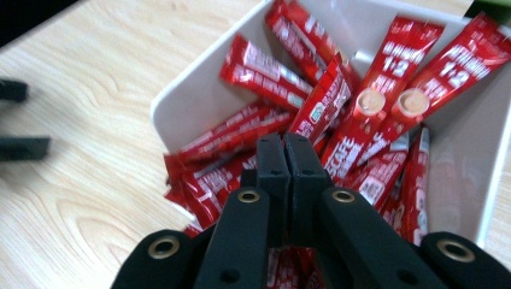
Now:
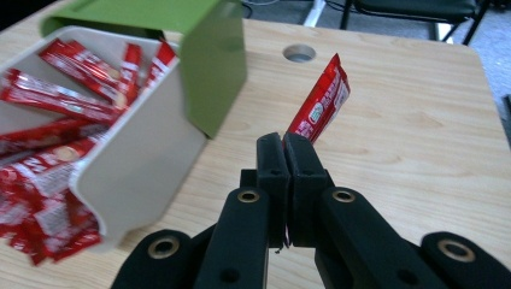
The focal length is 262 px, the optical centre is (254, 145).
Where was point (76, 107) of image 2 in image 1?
[295, 99]
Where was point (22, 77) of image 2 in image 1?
[250, 49]
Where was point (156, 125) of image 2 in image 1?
[462, 164]
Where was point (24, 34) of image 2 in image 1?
out of view
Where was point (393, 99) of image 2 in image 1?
out of view
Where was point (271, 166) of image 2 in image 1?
on the gripper
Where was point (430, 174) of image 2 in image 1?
out of view
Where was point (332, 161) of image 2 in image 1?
out of view
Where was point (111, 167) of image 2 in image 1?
hidden
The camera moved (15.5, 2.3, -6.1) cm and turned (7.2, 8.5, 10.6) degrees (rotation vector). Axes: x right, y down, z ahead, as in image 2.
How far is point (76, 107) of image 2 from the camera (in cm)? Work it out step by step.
Same point in image 1: (295, 99)
Lens distortion: small
Without the rotation = (295, 99) rotated by (-7.2, -8.5, -10.6) degrees = (250, 130)
Shift in x = 250 - 76 = 174 px
Pixels from centre = 250 - 254 = -4 px
Depth = (focal length * move right - pixels from centre * move ahead) / shift = (262 * 15.5 - (-4) * (-6.1)) / 174 = (4061 - 24.4) / 174 = 4036.6 / 174 = 23.2 cm
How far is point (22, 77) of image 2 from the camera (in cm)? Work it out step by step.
Same point in image 1: (250, 49)
Lens distortion: small
Without the rotation = (250, 49) rotated by (-7.2, -8.5, -10.6) degrees = (197, 89)
Shift in x = 197 - 22 = 175 px
Pixels from centre = 197 - 254 = -57 px
Depth = (focal length * move right - pixels from centre * move ahead) / shift = (262 * 15.5 - (-57) * (-6.1)) / 175 = (4061 - 347.7) / 175 = 3713.3 / 175 = 21.2 cm
